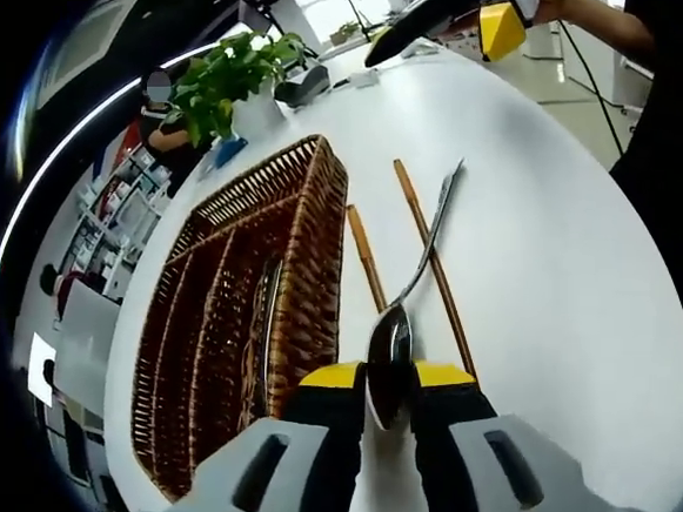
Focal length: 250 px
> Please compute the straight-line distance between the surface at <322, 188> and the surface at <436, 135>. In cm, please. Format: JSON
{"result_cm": 13.8}
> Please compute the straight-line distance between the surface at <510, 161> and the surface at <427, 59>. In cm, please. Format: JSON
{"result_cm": 47.7}
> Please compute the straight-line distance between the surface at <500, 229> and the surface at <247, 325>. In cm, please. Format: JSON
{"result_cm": 20.3}
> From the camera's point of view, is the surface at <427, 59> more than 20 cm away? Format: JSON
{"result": true}
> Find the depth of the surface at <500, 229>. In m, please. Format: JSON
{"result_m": 0.137}
